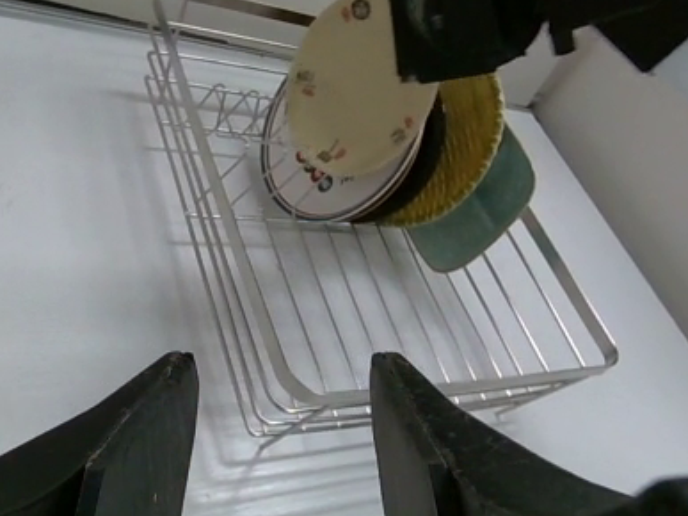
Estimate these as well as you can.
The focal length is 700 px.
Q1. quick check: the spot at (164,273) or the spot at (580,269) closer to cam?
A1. spot at (164,273)

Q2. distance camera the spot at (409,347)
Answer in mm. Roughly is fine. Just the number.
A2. 611

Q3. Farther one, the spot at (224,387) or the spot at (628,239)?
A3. spot at (628,239)

